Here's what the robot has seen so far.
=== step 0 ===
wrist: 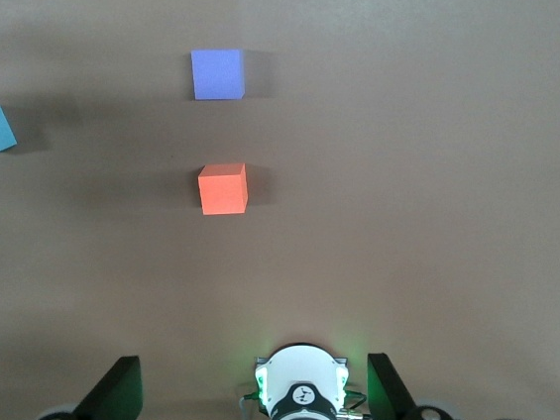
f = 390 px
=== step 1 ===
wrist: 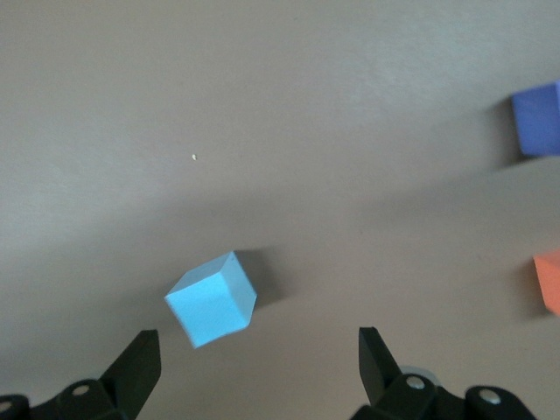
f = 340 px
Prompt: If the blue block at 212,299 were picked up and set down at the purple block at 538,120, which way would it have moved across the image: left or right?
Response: Right

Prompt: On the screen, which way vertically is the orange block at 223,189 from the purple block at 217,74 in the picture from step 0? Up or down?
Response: Down

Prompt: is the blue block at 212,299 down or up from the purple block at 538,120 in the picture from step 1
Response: Down

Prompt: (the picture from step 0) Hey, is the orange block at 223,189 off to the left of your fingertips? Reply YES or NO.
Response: YES

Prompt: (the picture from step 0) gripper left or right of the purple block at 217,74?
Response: Right

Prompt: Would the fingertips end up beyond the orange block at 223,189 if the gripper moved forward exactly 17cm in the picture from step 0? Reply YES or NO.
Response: NO

